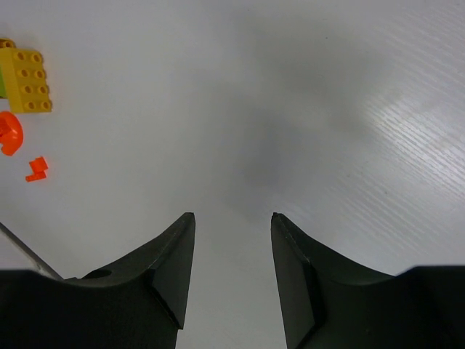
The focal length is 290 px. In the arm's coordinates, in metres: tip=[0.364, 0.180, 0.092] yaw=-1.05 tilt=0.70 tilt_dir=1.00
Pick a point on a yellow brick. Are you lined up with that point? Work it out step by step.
Yellow brick: pixel (23, 73)
Going straight down, the gripper lands at: (278, 174)
Offset right in the image ≈ -0.262 m
Offset up in the image ≈ 0.090 m
Image right, in the arm's axes = (cos(yaw), sin(yaw)) = (cos(-1.05), sin(-1.05)) = (0.498, -0.867)
Image up, in the arm's axes = (-sin(yaw), cos(yaw)) = (0.867, 0.498)
Move = offset right × image right + offset up × image up = -0.262 × (0.498, -0.867) + 0.090 × (0.867, 0.498) = (-0.052, 0.272) m
New position = tip + move = (0.364, 0.180) + (-0.052, 0.272) = (0.312, 0.452) m
Length of the move = √((-0.052)² + 0.272²) = 0.277 m
Lined up (within 0.02 m)? 0.277 ≥ 0.02, so no
